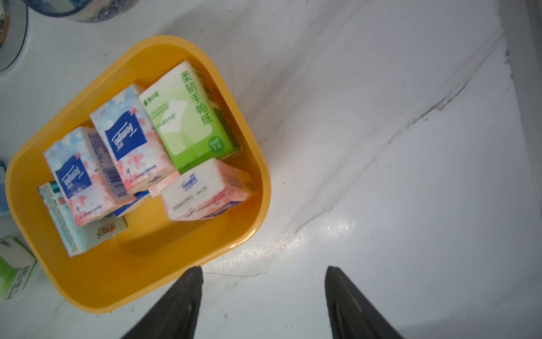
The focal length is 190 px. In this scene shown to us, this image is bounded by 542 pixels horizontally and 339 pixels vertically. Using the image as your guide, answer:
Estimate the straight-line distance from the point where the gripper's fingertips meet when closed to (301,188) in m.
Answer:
0.12

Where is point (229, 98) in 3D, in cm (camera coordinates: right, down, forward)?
(-2.4, -4.7, 13.5)

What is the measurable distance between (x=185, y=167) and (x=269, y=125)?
92 millimetres

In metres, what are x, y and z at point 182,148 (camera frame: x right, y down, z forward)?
(-0.064, -0.016, 0.151)

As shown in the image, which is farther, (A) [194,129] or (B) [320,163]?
(B) [320,163]

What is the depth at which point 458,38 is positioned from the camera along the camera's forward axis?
0.17 metres

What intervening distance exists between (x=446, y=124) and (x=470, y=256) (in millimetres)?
125

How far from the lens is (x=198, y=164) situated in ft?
0.50

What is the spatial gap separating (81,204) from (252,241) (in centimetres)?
16.7

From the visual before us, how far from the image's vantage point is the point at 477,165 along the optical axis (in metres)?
0.17

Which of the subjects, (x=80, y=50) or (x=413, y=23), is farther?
(x=80, y=50)

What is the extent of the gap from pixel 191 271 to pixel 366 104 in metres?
0.19

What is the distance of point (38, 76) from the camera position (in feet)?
0.76

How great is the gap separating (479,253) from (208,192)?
0.26m

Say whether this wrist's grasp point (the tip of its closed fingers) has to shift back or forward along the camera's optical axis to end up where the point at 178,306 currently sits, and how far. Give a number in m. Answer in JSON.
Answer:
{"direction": "back", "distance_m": 0.024}

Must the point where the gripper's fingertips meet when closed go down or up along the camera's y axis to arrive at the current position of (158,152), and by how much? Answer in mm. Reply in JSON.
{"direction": "up", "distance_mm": 63}

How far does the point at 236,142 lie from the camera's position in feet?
0.54

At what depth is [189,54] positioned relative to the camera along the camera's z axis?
14.1 cm

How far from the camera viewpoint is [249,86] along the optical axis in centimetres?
19.5

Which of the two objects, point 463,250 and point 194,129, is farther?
point 463,250

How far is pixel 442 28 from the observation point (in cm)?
16.5

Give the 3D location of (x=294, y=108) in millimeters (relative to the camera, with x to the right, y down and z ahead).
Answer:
(31, -57, 192)

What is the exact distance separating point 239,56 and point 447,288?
306 millimetres

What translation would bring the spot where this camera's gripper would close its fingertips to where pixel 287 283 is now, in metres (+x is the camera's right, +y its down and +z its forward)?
(0.027, 0.072, 0.124)

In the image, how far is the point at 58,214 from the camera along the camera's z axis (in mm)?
189
